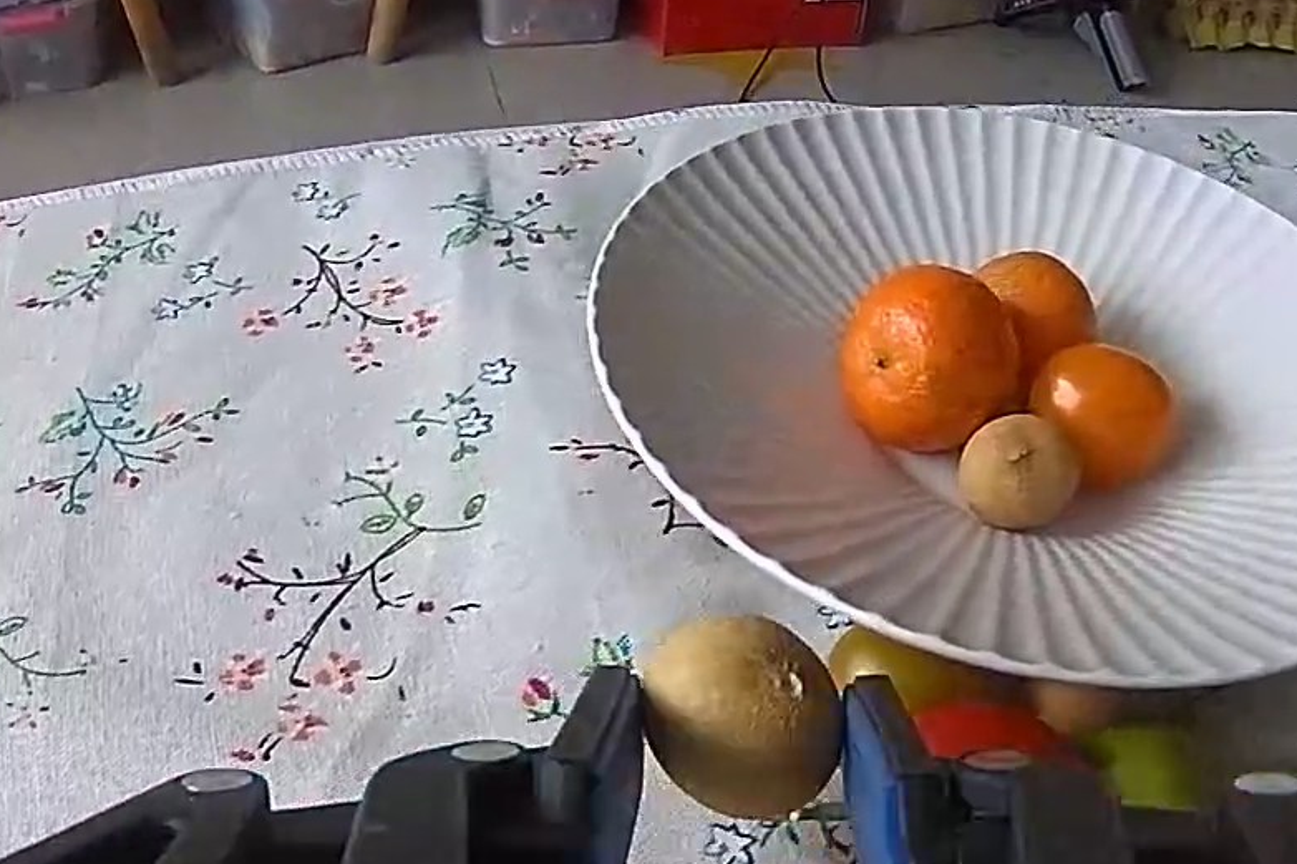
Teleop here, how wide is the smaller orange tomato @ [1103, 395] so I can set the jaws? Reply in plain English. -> A grasp on the smaller orange tomato @ [1103, 395] requires a jaw opening of about 0.035 m.
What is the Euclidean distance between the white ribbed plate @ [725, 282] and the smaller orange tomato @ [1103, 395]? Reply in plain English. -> As the crow flies, the white ribbed plate @ [725, 282] to the smaller orange tomato @ [1103, 395] is 0.095 m.
